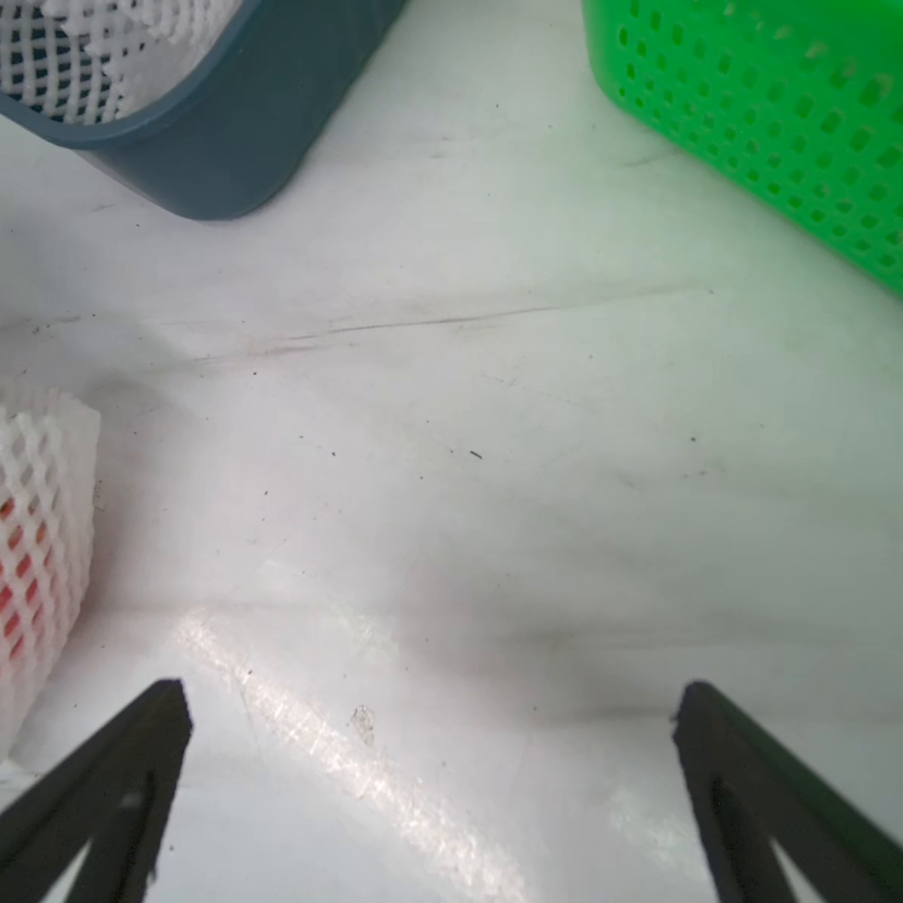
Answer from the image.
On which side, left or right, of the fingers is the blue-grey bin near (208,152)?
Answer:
left
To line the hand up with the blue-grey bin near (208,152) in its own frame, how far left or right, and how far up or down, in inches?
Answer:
3.1 to the left, then 3.6 up
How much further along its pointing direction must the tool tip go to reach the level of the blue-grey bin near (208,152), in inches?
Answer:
5.3
